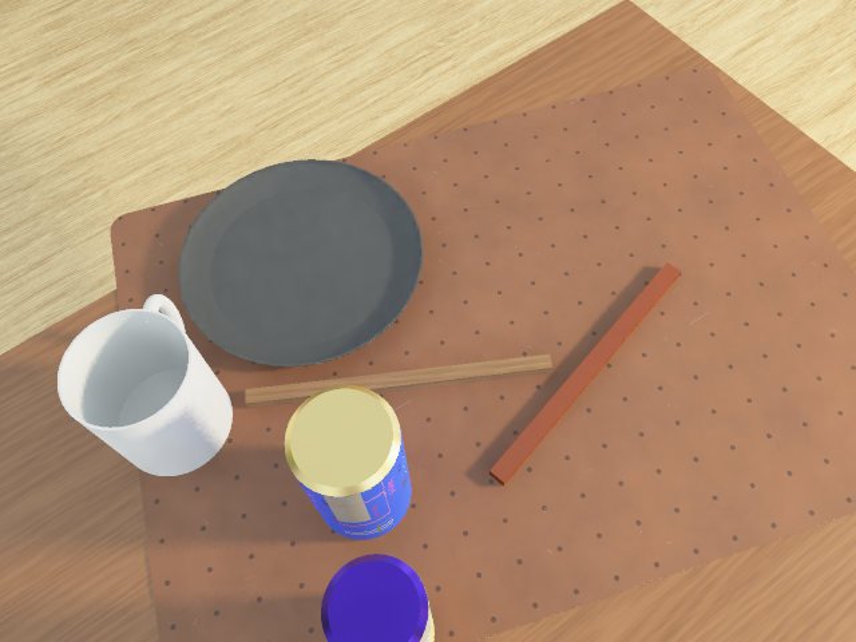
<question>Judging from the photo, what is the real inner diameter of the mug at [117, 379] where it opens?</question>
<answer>8.1 centimetres.</answer>
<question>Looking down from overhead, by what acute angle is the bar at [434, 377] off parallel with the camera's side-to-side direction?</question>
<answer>6°.</answer>
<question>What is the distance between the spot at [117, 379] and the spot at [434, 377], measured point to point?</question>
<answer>22.9 centimetres.</answer>
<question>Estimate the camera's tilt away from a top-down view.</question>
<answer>28°.</answer>
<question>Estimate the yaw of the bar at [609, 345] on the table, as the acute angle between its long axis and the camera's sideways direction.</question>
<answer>49°.</answer>
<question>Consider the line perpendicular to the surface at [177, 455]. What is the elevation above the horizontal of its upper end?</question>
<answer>0°.</answer>
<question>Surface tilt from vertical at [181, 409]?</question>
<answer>0°.</answer>
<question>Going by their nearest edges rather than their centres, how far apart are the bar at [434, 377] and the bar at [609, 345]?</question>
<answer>1.4 centimetres.</answer>
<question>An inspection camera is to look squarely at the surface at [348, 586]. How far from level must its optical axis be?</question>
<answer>90°.</answer>
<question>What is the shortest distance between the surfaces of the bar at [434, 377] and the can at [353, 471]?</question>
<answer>4.2 centimetres.</answer>
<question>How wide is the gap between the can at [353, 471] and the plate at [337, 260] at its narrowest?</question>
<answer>6.8 centimetres.</answer>
